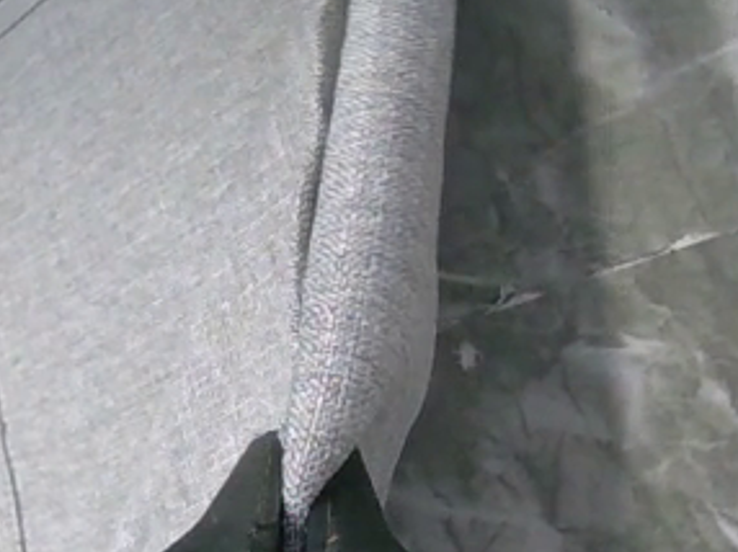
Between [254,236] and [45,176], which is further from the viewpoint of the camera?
[45,176]

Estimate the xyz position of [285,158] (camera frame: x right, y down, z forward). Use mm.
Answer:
(-22, -30, 269)

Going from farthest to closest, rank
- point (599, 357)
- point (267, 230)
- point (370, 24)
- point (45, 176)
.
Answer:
point (45, 176) > point (267, 230) > point (599, 357) > point (370, 24)

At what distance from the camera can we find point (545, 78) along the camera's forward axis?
0.770 ft

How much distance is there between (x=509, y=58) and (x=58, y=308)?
162 millimetres

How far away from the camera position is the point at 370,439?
0.140m

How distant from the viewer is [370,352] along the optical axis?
0.140m

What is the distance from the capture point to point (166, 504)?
0.920 feet

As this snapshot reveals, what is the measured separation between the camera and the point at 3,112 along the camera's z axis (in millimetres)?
340

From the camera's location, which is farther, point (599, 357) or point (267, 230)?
point (267, 230)

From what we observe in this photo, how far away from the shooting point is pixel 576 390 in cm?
22.2

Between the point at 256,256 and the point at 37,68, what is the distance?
118 mm

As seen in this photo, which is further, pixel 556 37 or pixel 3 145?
pixel 3 145

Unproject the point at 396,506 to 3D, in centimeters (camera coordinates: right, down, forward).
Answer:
(0.6, 5.6, 24.2)

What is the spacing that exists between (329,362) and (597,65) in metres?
0.121

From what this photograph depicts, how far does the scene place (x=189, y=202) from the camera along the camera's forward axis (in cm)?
28.7

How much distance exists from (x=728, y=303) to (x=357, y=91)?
0.091m

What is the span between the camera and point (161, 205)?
293 millimetres

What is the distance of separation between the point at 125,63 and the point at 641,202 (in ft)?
0.546

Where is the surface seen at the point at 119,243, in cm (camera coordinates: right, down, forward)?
(-7.4, -0.9, 30.0)

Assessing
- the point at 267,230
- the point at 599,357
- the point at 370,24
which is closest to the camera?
the point at 370,24

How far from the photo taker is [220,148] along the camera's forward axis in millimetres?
282
